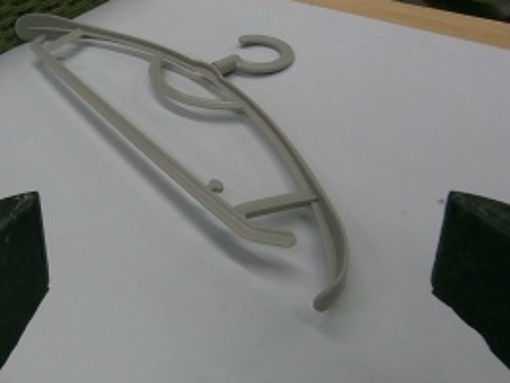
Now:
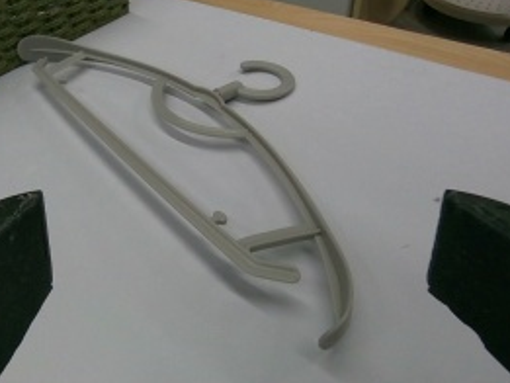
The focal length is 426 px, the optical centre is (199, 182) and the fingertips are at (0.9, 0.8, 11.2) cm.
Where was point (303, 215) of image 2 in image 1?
[299, 183]
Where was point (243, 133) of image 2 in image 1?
[241, 105]
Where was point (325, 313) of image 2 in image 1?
[320, 275]
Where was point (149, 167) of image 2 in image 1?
[146, 138]
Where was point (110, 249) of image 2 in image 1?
[107, 219]
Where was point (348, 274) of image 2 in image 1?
[344, 238]
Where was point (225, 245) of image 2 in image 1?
[222, 211]
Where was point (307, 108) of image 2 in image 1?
[307, 79]
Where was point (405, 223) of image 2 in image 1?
[403, 190]
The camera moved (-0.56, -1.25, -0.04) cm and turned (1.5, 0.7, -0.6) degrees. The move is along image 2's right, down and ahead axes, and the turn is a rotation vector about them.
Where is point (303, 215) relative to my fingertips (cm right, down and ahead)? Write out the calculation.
Match in image 1: (299, 183)
Lens distortion: small
Without the rotation = (299, 183) rotated by (-1.5, -0.7, 0.6) degrees = (293, 195)
Shift in y = 195 - 215 = -20 px
Pixels from centre = 195 - 182 = 13 px
Depth = (focal length * move down - pixels from centre * move ahead) / shift = (426 * (-1.25) - 13 * (-0.04)) / (-20) = (-532.5 - (-0.52)) / (-20) = -531.98 / (-20) = 26.6 cm
Right of the camera = (x - centre x) * depth / focal length = (303 - 199) * 26.6 / 426 = 6.5 cm
Down from the camera = (y - centre y) * depth / focal length = (215 - 182) * 26.6 / 426 = 2.1 cm
Offset = (right, down, depth) - fingertips = (6.5, 2.1, 26.6) - (0.9, 0.8, 11.2) = (5.6, 1.3, 15.4) cm
Would the fingertips close on that exact spot? no
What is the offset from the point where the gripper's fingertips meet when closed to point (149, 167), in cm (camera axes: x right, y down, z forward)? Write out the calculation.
Match in image 1: (146, 138)
Lens distortion: small
Without the rotation = (146, 138) rotated by (-1.5, -0.7, 0.6) degrees = (141, 149)
Shift in y = 149 - 167 = -18 px
Pixels from centre = 149 - 182 = -33 px
Depth = (focal length * move down - pixels from centre * move ahead) / shift = (426 * (-1.25) - (-33) * (-0.04)) / (-18) = (-532.5 - 1.32) / (-18) = -533.82 / (-18) = 29.7 cm
Right of the camera = (x - centre x) * depth / focal length = (149 - 199) * 29.7 / 426 = -3.5 cm
Down from the camera = (y - centre y) * depth / focal length = (167 - 182) * 29.7 / 426 = -1.0 cm
Offset = (right, down, depth) - fingertips = (-3.5, -1.0, 29.7) - (0.9, 0.8, 11.2) = (-4.4, -1.8, 18.5) cm
Would the fingertips close on that exact spot? no
